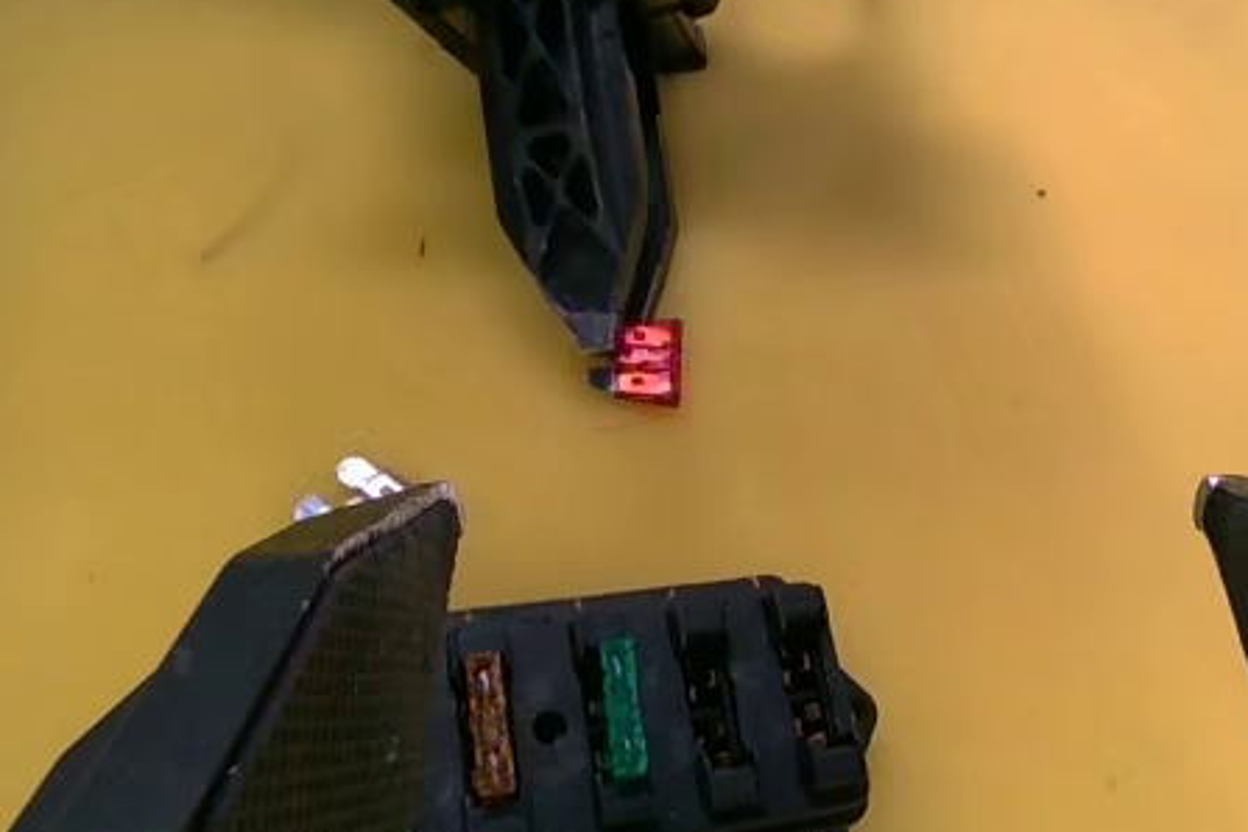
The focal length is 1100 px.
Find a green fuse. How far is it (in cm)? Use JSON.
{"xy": [629, 755], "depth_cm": 15.0}
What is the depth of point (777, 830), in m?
0.156
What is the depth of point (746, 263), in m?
0.236
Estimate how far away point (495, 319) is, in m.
0.217
